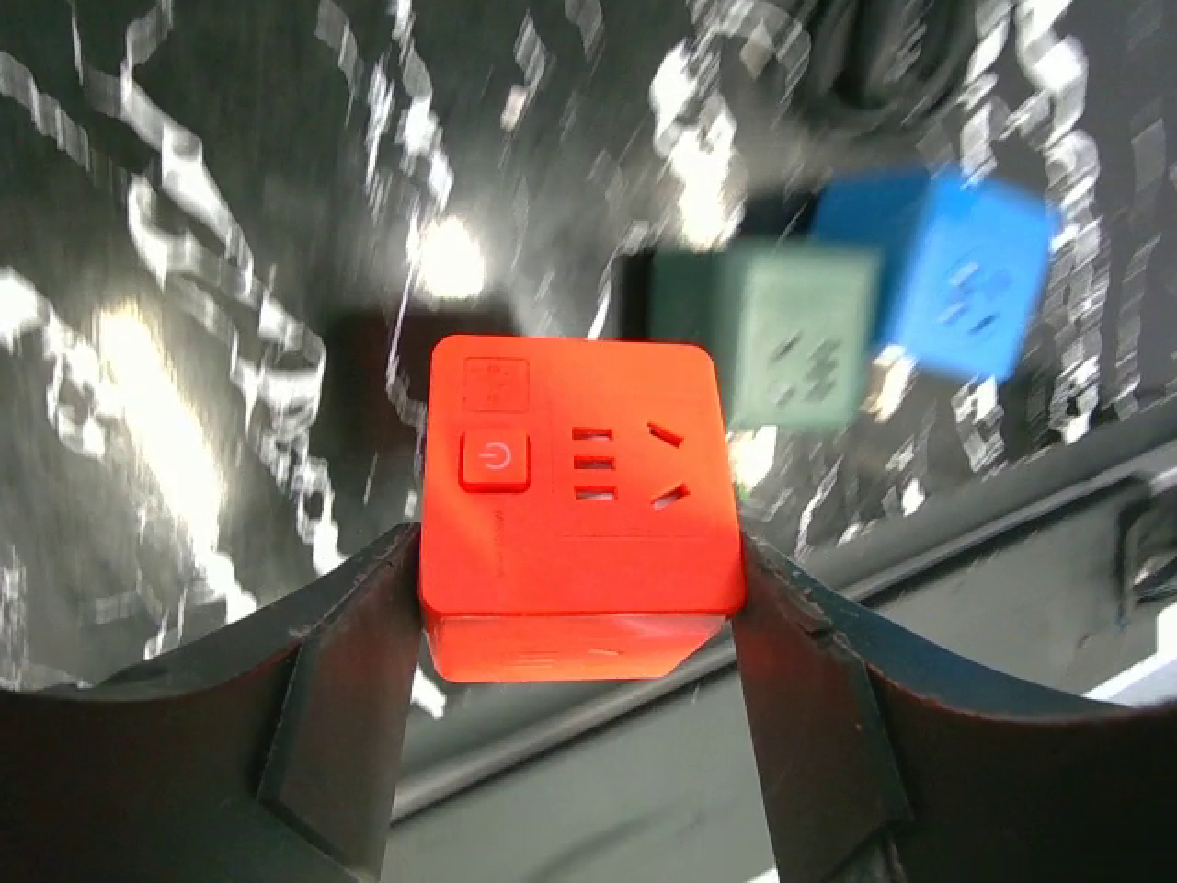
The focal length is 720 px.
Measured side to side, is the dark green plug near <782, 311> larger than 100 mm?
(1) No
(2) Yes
1
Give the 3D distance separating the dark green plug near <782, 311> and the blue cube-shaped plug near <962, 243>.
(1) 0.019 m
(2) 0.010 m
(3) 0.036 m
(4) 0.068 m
4
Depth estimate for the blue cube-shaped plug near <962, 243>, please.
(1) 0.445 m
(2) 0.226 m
2
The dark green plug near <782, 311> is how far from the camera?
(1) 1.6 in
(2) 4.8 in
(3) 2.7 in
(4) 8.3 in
4
